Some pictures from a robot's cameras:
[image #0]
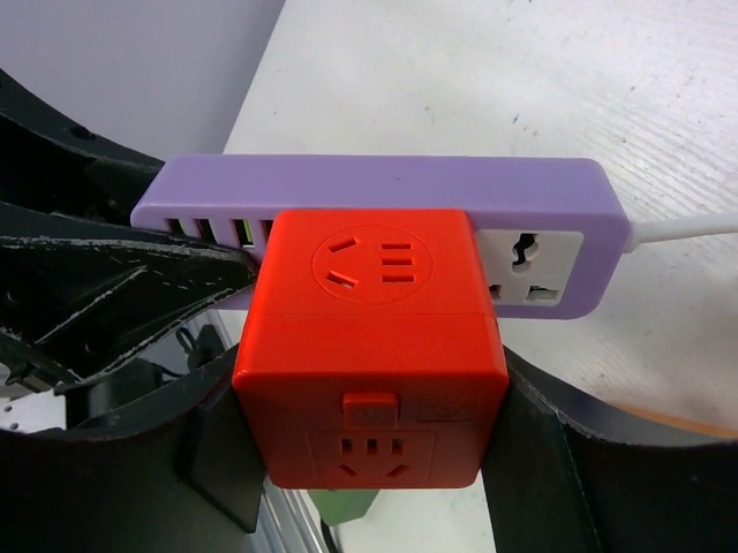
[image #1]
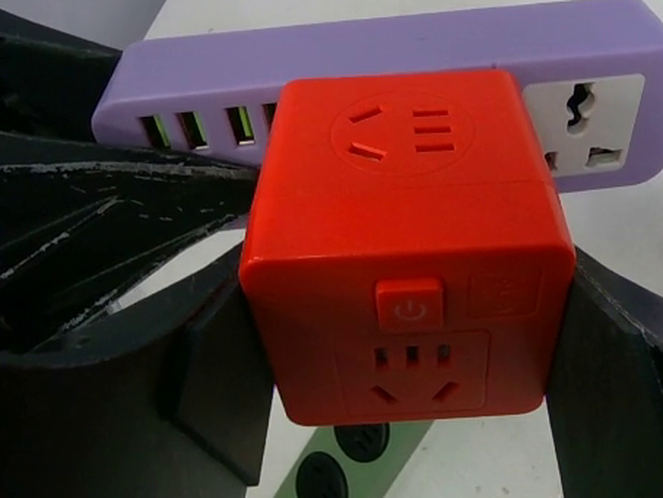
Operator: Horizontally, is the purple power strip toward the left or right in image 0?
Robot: Left
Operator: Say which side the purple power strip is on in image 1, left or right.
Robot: Right
